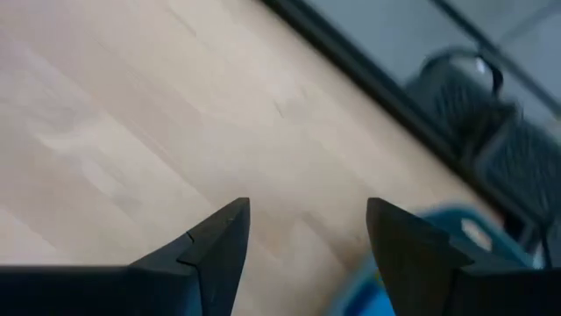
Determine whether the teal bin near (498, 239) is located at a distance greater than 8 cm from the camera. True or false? True.
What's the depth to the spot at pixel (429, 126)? 24.3 cm.
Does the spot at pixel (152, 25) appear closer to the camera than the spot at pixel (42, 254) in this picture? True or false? False.
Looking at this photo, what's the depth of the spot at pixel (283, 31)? 25.1 cm.
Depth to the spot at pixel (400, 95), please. 24.2 cm.
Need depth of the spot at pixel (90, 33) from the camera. 22.4 cm.
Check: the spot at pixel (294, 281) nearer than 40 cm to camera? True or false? True.
